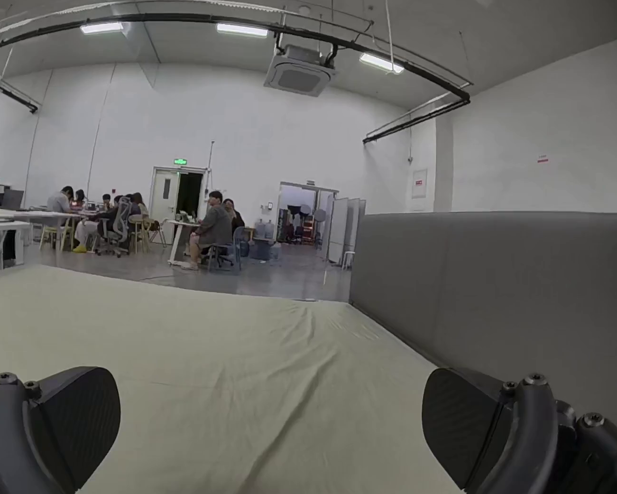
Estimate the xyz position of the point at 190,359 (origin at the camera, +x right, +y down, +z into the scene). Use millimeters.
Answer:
(-317, 317, 654)

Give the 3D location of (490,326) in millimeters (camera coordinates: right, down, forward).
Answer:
(508, 218, 626)

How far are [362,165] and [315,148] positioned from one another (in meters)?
1.583

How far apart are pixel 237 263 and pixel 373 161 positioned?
5529 millimetres

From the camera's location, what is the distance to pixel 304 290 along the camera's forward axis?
4.248 metres

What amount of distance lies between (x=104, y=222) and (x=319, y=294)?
150.97 inches

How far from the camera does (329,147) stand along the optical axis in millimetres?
7653

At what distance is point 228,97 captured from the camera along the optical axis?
660.9cm

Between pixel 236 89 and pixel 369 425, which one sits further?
pixel 236 89

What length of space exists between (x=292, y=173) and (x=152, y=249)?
427.3 centimetres

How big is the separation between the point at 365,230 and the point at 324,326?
585 mm

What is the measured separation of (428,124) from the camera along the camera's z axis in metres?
7.461

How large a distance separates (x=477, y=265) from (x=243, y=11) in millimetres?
6215

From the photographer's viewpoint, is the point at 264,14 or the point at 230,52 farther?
the point at 230,52

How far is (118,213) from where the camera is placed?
3827 millimetres

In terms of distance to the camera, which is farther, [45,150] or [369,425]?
[45,150]

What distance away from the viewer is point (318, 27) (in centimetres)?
450.8

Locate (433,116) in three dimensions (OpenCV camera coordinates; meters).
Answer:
(2.858, -2.814, 5.165)

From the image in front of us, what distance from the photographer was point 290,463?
1.210 ft

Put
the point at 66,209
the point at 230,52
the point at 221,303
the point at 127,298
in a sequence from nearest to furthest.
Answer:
the point at 127,298 → the point at 221,303 → the point at 66,209 → the point at 230,52

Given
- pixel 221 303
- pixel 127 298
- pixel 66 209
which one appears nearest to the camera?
pixel 127 298

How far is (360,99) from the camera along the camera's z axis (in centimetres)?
778.4

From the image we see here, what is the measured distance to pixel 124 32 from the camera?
11.474 ft
